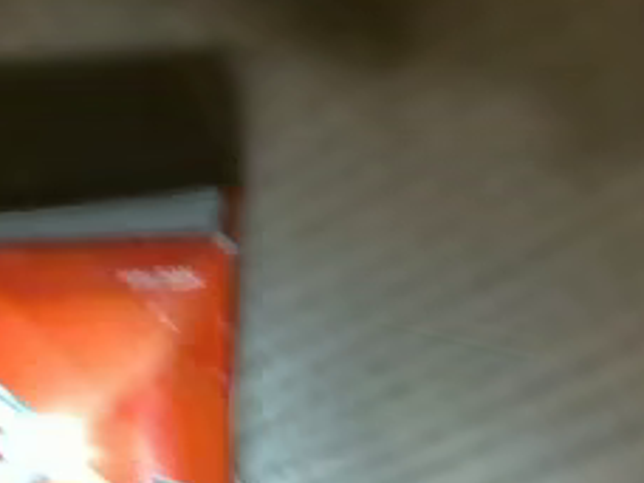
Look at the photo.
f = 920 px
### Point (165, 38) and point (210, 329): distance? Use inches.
1.8 in

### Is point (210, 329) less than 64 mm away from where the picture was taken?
No

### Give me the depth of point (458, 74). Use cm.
14.2 cm

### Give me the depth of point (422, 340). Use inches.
6.1 in

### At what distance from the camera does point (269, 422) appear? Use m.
0.156 m

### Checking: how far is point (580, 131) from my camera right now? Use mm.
147 mm

